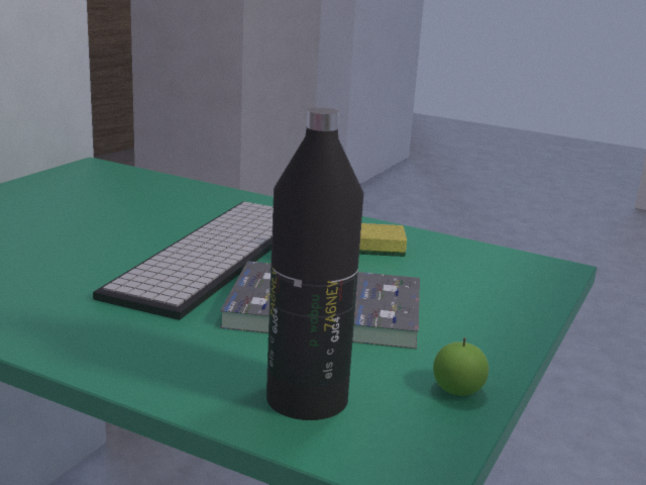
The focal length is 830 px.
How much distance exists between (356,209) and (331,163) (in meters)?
0.052

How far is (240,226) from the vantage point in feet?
4.349

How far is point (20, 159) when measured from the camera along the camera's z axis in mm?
1553

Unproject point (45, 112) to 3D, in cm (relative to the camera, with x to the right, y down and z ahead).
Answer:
(-53.1, -24.9, 158.5)

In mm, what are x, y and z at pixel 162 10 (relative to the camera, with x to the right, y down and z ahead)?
(-493, -710, 2534)

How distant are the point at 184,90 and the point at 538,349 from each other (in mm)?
1814

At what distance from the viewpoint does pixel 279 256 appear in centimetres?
80.2

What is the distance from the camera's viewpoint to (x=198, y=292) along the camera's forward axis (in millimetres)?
1090

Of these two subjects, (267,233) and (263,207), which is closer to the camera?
(267,233)

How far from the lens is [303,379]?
0.831m

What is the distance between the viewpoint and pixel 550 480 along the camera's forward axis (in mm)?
1937

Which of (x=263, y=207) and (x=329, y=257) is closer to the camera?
(x=329, y=257)

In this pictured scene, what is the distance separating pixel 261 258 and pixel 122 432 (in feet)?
3.184

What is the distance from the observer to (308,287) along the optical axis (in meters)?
0.795

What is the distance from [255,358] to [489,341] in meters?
0.296

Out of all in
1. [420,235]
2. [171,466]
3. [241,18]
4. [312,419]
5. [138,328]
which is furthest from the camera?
[241,18]

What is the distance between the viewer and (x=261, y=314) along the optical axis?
1016 millimetres

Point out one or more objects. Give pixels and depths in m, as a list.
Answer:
- keyboard (194, 264): 1.171 m
- bottle (314, 275): 0.790 m
- sponge (383, 239): 1.279 m
